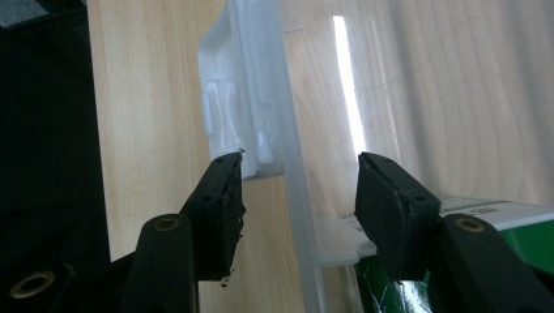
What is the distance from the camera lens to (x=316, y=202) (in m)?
0.174

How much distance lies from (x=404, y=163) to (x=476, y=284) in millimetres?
131

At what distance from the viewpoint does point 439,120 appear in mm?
173

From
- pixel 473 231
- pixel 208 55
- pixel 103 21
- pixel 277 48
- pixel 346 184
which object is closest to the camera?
pixel 473 231

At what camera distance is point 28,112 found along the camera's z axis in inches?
8.38

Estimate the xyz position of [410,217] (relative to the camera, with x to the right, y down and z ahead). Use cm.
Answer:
(3.2, 1.4, 6.8)

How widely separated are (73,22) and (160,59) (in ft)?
0.684

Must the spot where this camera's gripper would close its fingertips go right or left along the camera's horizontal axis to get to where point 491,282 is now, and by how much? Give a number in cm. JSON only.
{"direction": "right", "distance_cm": 2.9}

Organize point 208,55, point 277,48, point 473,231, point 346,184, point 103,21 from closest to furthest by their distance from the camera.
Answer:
point 473,231, point 277,48, point 208,55, point 346,184, point 103,21

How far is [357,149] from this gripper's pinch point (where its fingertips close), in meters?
0.077

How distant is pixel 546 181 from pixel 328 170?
0.416 feet

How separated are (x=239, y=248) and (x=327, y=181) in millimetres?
68

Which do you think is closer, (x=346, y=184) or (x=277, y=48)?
(x=277, y=48)

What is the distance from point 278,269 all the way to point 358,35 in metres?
0.156

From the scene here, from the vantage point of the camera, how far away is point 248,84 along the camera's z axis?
0.086 m

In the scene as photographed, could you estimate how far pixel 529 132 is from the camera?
0.168 meters

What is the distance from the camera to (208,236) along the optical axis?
0.072 meters

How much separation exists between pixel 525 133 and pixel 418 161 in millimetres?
65

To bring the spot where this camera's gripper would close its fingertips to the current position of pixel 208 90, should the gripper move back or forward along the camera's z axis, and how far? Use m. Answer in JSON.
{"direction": "forward", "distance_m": 0.024}

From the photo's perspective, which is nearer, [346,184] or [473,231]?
[473,231]

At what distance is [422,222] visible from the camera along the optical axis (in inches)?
2.66

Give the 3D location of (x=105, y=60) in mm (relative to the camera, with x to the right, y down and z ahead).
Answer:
(-117, -66, 193)

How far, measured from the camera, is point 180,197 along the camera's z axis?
18.1cm

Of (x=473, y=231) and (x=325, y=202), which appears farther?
(x=325, y=202)

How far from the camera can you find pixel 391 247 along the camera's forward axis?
0.076 m

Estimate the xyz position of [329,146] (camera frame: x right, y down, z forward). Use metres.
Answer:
(0.034, -0.007, 0.177)

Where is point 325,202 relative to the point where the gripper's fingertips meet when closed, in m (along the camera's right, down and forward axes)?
(0.022, 0.020, 0.061)
